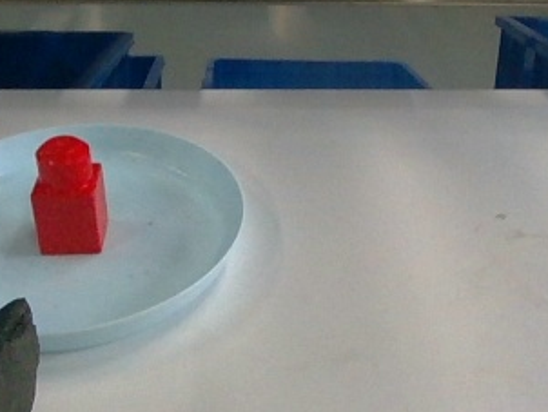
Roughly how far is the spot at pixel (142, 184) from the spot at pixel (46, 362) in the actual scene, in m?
0.136
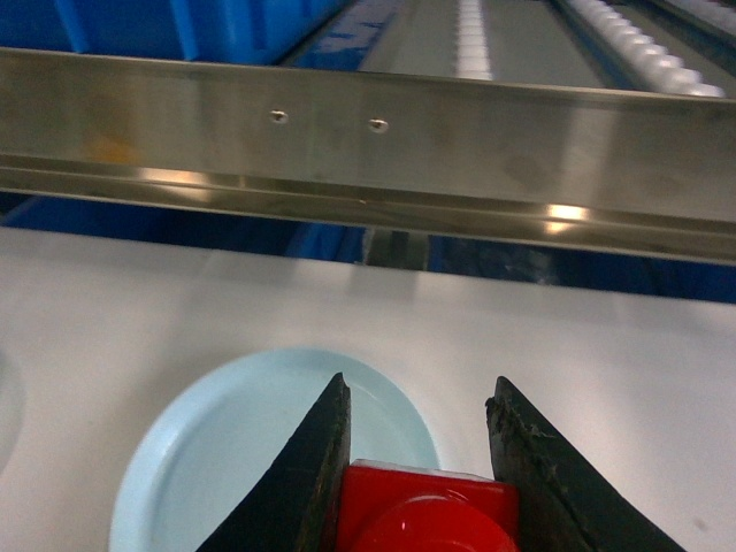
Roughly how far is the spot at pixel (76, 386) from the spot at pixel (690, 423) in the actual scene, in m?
0.423
